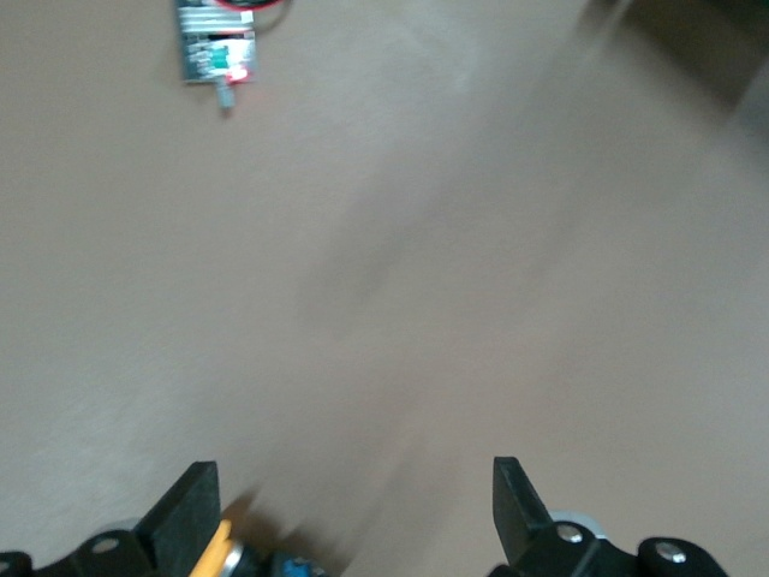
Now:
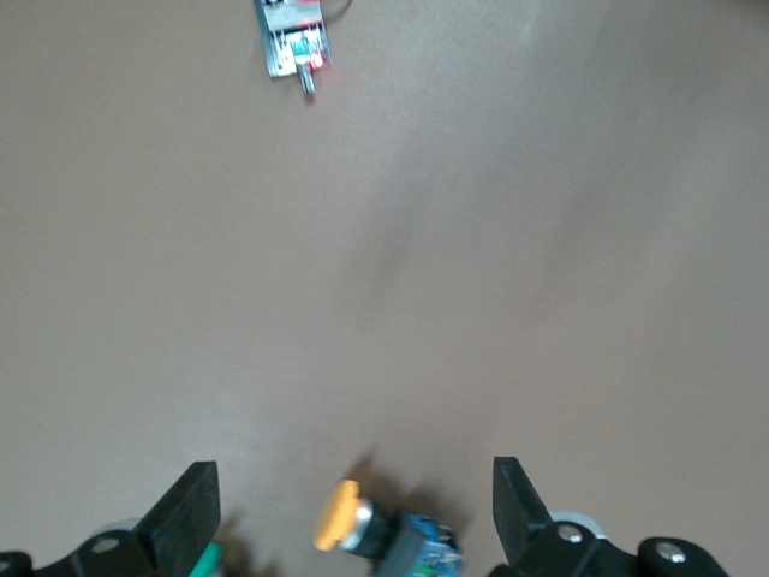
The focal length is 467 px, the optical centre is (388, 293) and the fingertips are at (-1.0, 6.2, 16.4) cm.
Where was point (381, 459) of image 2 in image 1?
[261, 500]
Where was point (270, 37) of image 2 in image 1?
[185, 41]
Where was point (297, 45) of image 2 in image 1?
[213, 55]
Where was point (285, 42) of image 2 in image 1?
[202, 49]
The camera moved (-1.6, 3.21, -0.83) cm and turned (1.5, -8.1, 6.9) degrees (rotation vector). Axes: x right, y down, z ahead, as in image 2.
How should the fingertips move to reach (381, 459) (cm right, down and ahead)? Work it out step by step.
Same point in image 1: (261, 500)
Lens distortion: small
With the camera's turn undone = (261, 500) rotated by (-1.5, 8.1, -6.9) degrees = (354, 519)
Shift in y = 519 - 459 = 60 px
Pixels from centre = 519 - 293 = 226 px
Depth = (focal length × move down - pixels from centre × move ahead) / shift = (467 × 3.21 - 226 × (-0.83)) / 60 = (1499.07 - (-187.58)) / 60 = 1686.65 / 60 = 28.1 cm
Right of the camera = (x - centre x) × depth / focal length = (381 - 388) × 28.1 / 467 = -0.4 cm
Down from the camera = (y - centre y) × depth / focal length = (459 - 293) × 28.1 / 467 = 10.0 cm
From the fingertips = (right, down, depth) - fingertips = (-0.4, 10.0, 28.1) - (-1.0, 6.2, 16.4) = (0.6, 3.8, 11.7) cm
Between the fingers? no
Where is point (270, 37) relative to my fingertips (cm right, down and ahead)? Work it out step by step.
Same point in image 1: (185, 41)
Lens distortion: small
With the camera's turn undone = (185, 41) rotated by (-1.5, 8.1, -6.9) degrees = (236, 90)
Shift in y = 90 - 37 = 53 px
Pixels from centre = 90 - 293 = -203 px
Depth = (focal length × move down - pixels from centre × move ahead) / shift = (467 × 3.21 - (-203) × (-0.83)) / 53 = (1499.07 - 168.49) / 53 = 1330.58 / 53 = 25.1 cm
Right of the camera ≈ -6.4 cm
Down from the camera ≈ -13.9 cm
From the fingertips = (right, down, depth) - fingertips = (-6.4, -13.9, 25.1) - (-1.0, 6.2, 16.4) = (-5.4, -20.1, 8.7) cm
Between the fingers? no
